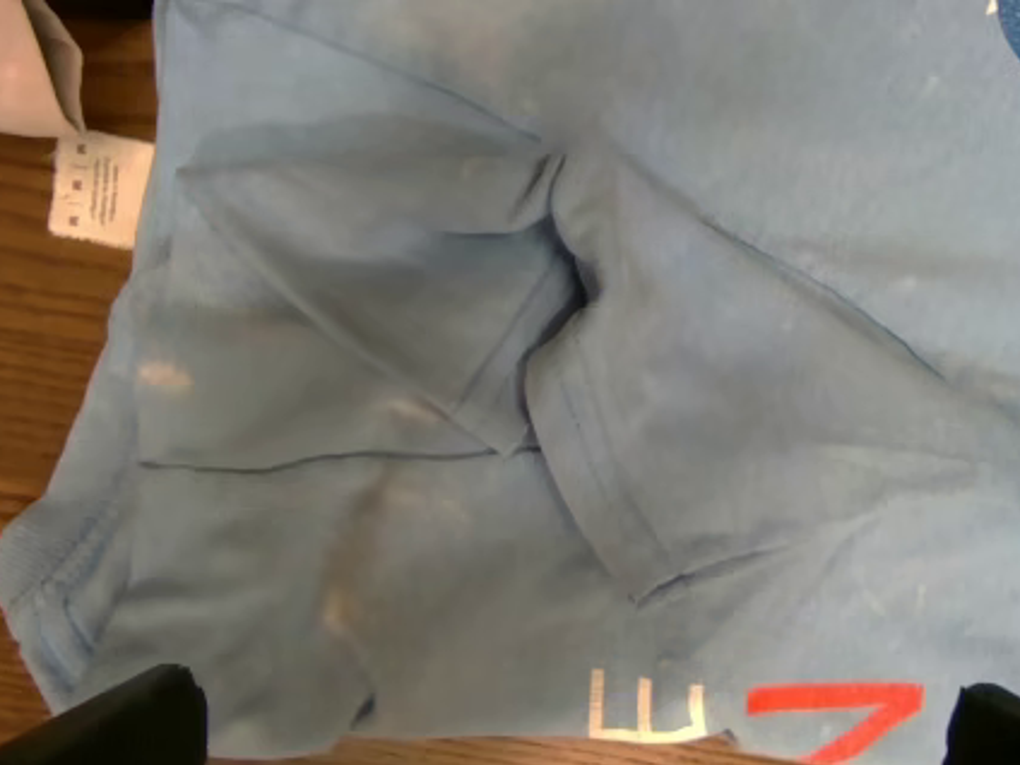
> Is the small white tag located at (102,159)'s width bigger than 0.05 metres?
No.
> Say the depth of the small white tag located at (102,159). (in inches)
Somewhere near 7.6 inches.
